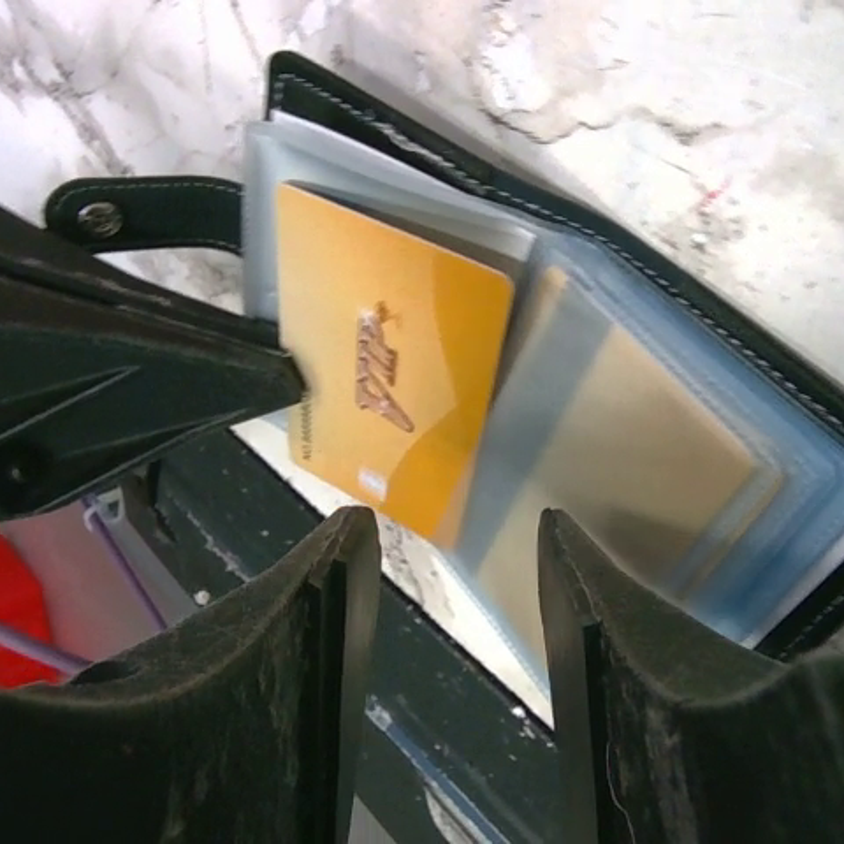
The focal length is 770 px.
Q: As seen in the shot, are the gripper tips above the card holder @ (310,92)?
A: no
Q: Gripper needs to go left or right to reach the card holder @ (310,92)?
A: left
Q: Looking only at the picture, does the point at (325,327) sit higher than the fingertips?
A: yes
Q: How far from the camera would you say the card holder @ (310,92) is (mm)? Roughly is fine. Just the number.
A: 156
